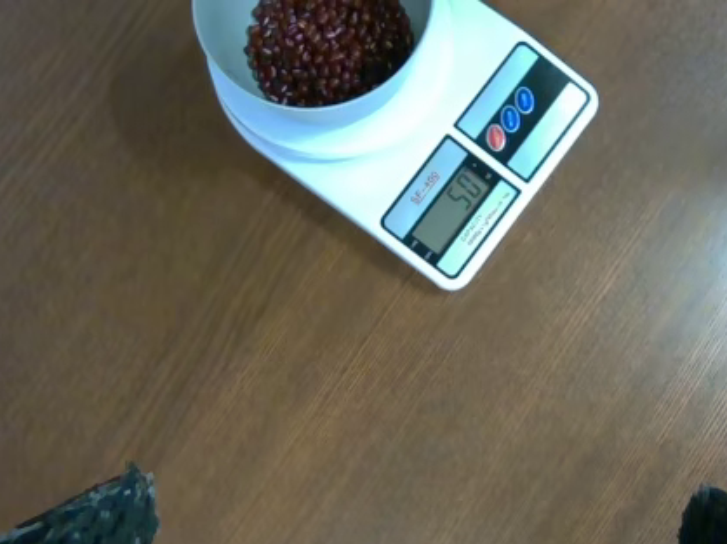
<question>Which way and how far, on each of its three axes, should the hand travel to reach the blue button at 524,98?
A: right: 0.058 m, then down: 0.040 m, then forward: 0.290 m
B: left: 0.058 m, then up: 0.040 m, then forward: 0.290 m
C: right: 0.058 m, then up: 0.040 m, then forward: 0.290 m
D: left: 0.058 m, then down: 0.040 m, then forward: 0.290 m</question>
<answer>C</answer>
